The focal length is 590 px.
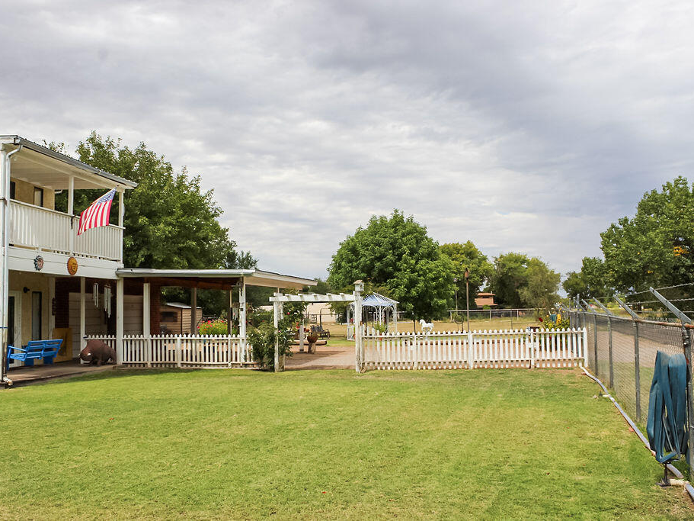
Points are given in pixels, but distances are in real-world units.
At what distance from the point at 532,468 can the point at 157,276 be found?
13670 millimetres

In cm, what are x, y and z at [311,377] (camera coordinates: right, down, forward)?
(-89, 293, 1477)

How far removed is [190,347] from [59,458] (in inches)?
432

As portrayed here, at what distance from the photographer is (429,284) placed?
42848mm

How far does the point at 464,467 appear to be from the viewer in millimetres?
6343

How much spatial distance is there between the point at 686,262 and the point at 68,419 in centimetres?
3388

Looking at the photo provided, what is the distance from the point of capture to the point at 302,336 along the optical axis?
1004 inches

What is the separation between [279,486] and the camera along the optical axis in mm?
5785

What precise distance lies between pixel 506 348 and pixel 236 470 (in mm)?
11643

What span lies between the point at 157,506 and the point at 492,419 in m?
5.44

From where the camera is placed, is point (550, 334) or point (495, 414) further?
point (550, 334)

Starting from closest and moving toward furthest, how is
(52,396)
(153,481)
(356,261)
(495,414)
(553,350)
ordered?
1. (153,481)
2. (495,414)
3. (52,396)
4. (553,350)
5. (356,261)

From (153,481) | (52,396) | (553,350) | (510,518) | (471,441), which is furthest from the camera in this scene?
(553,350)

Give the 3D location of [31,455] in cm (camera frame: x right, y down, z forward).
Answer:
(-379, 234, 709)

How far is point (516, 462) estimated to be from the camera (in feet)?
21.4

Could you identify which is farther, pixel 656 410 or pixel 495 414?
pixel 495 414

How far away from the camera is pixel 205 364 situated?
1758cm

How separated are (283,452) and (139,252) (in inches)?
823

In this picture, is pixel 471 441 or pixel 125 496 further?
pixel 471 441

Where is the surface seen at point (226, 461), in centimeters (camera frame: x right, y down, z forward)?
(-137, 228, 675)

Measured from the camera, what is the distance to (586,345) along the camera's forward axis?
16.0m

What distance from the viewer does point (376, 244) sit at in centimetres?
4317

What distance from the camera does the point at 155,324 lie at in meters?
22.3
